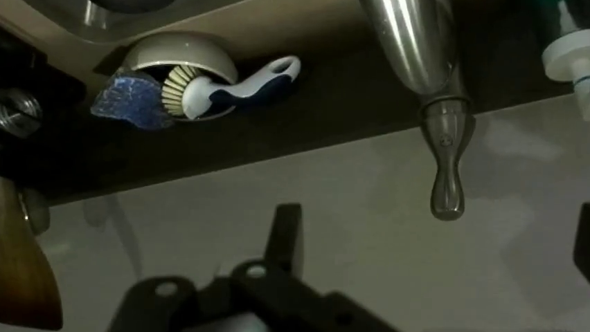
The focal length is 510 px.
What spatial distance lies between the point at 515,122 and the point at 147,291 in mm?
489

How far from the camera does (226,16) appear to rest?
0.555 m

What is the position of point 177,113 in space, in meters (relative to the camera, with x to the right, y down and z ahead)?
(-0.134, -0.060, 0.604)

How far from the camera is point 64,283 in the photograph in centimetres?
69.5

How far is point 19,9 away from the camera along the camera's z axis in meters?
0.541

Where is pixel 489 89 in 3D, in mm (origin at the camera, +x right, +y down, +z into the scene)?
(204, -81, 518)

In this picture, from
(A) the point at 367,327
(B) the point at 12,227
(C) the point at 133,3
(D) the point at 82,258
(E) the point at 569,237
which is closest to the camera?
(A) the point at 367,327

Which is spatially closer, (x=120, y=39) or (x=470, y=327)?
(x=470, y=327)

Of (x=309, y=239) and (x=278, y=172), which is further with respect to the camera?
(x=278, y=172)

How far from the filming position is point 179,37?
1.879 feet

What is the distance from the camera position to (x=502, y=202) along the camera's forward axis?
19.44 inches

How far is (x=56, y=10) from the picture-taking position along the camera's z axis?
22.14 inches

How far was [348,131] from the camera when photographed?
58.3 cm

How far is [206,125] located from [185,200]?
0.099m

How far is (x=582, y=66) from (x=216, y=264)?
1.434ft

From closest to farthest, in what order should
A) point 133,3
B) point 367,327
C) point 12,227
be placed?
point 367,327 → point 133,3 → point 12,227

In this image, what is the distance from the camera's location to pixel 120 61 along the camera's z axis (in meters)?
0.620

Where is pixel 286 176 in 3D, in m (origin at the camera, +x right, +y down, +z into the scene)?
(-0.009, 0.013, 0.608)

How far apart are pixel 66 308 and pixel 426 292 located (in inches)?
18.19

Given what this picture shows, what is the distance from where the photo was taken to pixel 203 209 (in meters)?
0.641

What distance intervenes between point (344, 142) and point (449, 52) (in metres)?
0.185

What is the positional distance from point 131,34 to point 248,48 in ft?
0.418

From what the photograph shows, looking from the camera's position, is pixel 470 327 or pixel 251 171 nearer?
pixel 470 327
